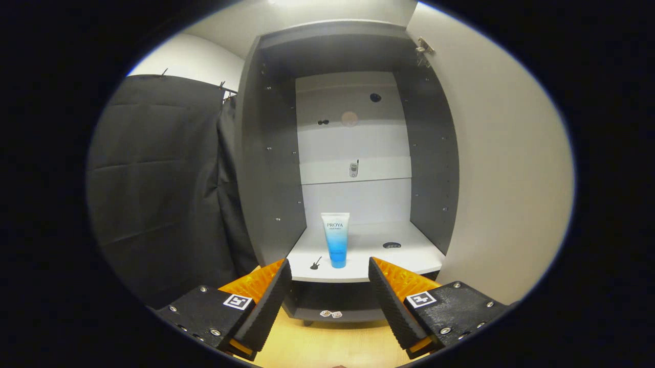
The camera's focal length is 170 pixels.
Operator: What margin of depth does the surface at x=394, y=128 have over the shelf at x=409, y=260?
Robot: 7.1 inches.
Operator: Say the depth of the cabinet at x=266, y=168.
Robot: 12.0 inches.
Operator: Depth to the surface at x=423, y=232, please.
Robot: 15.3 inches.
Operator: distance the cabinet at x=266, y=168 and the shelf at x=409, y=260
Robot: 14.1 inches.
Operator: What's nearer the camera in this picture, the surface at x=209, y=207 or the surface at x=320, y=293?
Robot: The surface at x=320, y=293.
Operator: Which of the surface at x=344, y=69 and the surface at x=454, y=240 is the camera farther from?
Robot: The surface at x=344, y=69.
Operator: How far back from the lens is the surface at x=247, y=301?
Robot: 2.5 inches.
